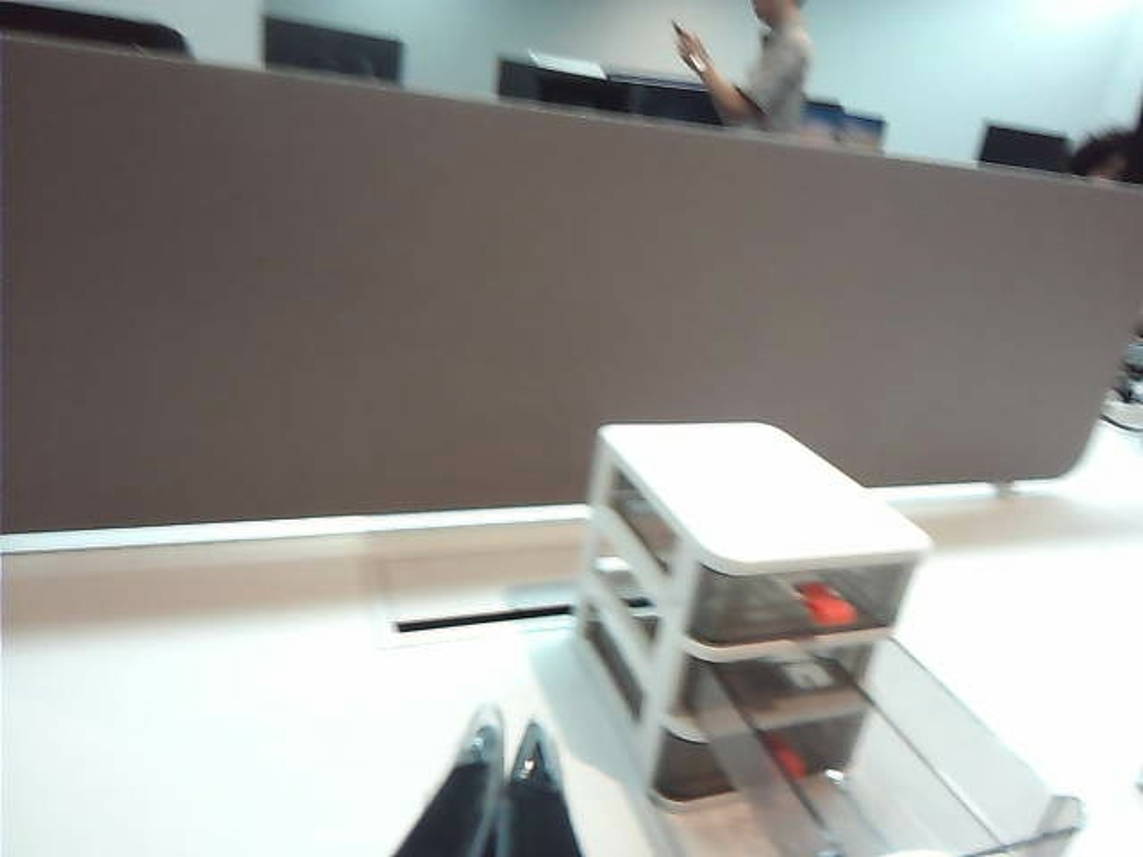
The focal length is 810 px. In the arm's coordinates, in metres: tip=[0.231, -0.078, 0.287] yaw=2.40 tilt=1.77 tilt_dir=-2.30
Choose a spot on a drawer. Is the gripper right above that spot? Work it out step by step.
Drawer: pixel (927, 759)
Going straight down, the gripper lands: below the picture
Gap right in the picture ≈ 0.204 m
Gap up in the picture ≈ 0.269 m
Picture right, in the arm's axes = (cos(yaw), sin(yaw)) = (cos(2.40), sin(2.40)) = (-0.737, 0.675)
Picture up, in the arm's axes = (-sin(yaw), cos(yaw)) = (-0.675, -0.737)
Move = gap right × picture right + gap up × picture up = 0.204 × (-0.737, 0.675) + 0.269 × (-0.675, -0.737) = (-0.332, -0.061) m
Target = tip + move = (0.231, -0.078) + (-0.332, -0.061) = (-0.101, -0.139) m
Length of the move = √((-0.332)² + (-0.061)²) = 0.338 m
Lined up (within 0.02 m)? 0.338 ≥ 0.02, so no
